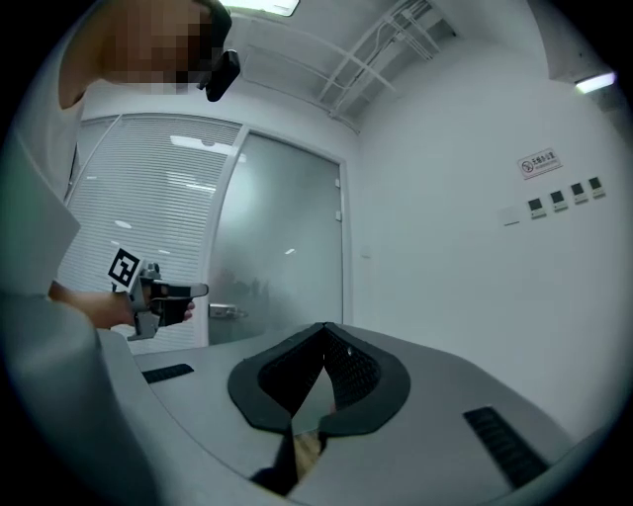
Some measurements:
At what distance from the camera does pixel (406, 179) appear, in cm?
Roughly 103 centimetres from the viewpoint.
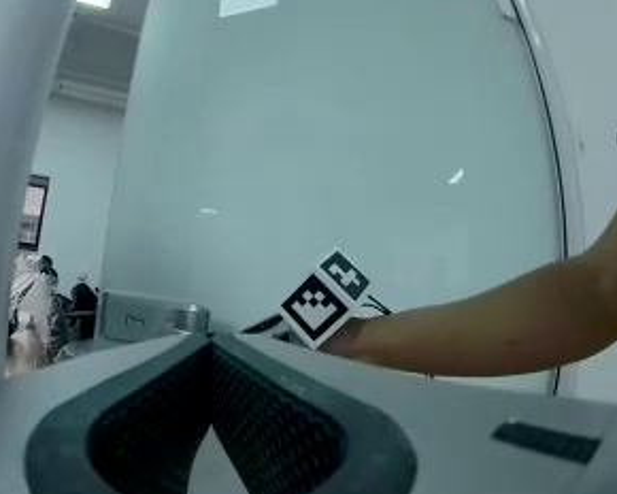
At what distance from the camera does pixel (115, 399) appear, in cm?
Roughly 7 centimetres from the viewpoint.
